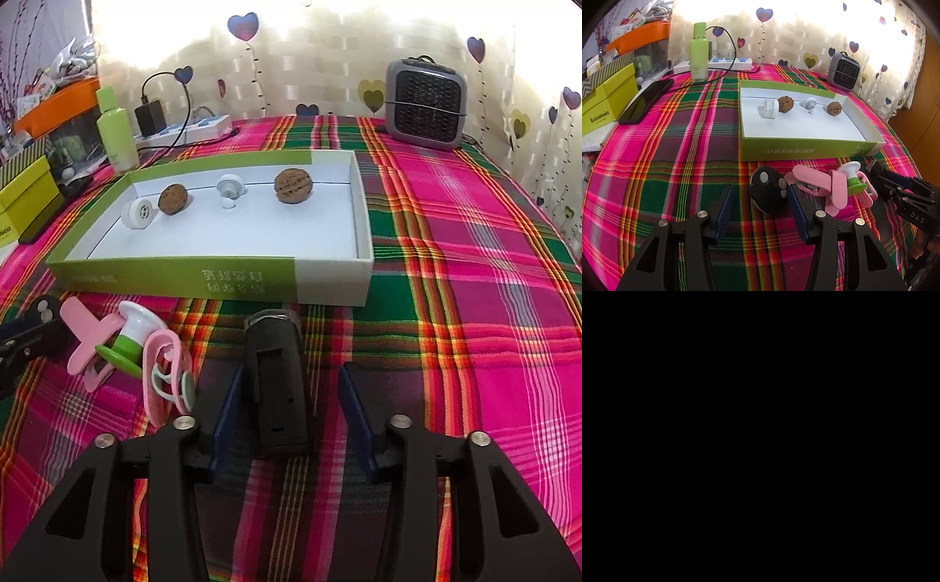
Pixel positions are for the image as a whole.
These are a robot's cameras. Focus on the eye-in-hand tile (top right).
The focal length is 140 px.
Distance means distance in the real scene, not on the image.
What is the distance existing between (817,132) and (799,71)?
14.69 inches

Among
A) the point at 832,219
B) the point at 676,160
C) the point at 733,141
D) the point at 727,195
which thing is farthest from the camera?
the point at 733,141

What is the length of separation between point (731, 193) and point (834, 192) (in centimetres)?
9.4

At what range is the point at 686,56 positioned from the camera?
0.389 meters

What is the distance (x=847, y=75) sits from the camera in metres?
0.350

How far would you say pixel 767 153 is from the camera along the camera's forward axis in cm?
14.1

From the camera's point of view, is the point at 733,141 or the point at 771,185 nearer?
the point at 771,185

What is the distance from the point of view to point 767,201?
10.7 cm

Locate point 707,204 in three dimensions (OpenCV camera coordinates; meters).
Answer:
(-0.049, 0.048, 0.114)

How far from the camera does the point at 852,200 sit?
13.2 cm

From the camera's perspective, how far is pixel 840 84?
0.382 meters

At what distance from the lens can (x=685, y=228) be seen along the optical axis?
63mm

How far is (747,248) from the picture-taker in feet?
0.306

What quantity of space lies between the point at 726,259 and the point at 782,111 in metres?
0.215

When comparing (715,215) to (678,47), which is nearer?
(715,215)

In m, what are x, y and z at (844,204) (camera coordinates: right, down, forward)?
(0.079, 0.049, 0.106)

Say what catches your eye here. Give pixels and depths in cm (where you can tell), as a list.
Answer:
- clear roll (771, 109)
- power strip (720, 64): 33.2 cm
- phone (647, 101): 19.4 cm
- plaid cloth (671, 138): 15.6 cm
- white knob (810, 105): 22.8 cm
- green bottle (698, 52): 22.6 cm
